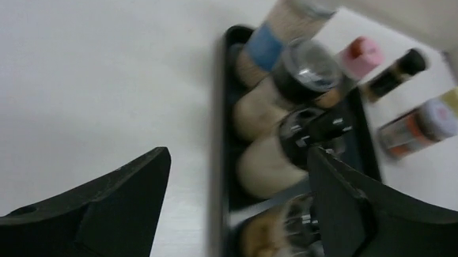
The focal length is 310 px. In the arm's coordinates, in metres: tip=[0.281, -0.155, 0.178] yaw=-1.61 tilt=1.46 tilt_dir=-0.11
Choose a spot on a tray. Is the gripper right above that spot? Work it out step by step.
Tray: pixel (240, 206)
Spot straight below the gripper: (152, 228)
Gap right in the picture ≈ 0.088 m
Gap up in the picture ≈ 0.031 m
Picture right, in the arm's axes = (cos(yaw), sin(yaw)) = (cos(-1.61), sin(-1.61)) = (-0.039, -0.999)
Picture up, in the arm's axes = (-sin(yaw), cos(yaw)) = (0.999, -0.039)
Move = gap right * picture right + gap up * picture up = 0.088 * (-0.039, -0.999) + 0.031 * (0.999, -0.039) = (0.028, -0.089) m
Target = tip + move = (0.281, -0.155) + (0.028, -0.089) = (0.309, -0.244) m
Length of the move = sqrt(0.028^2 + (-0.089)^2) = 0.093 m
Lined up (within 0.02 m)? 0.093 >= 0.02, so no
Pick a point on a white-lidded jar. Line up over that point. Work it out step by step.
White-lidded jar: pixel (308, 2)
Spot straight below the gripper: (152, 228)
Gap right in the picture ≈ 0.088 m
Gap up in the picture ≈ 0.196 m
Picture right, in the arm's axes = (cos(yaw), sin(yaw)) = (cos(-1.61), sin(-1.61)) = (-0.039, -0.999)
Picture up, in the arm's axes = (-sin(yaw), cos(yaw)) = (0.999, -0.039)
Move = gap right * picture right + gap up * picture up = 0.088 * (-0.039, -0.999) + 0.196 * (0.999, -0.039) = (0.192, -0.096) m
Target = tip + move = (0.281, -0.155) + (0.192, -0.096) = (0.473, -0.251) m
Length of the move = sqrt(0.192^2 + (-0.096)^2) = 0.215 m
Lined up before the move (within 0.02 m)? 0.215 >= 0.02, so no
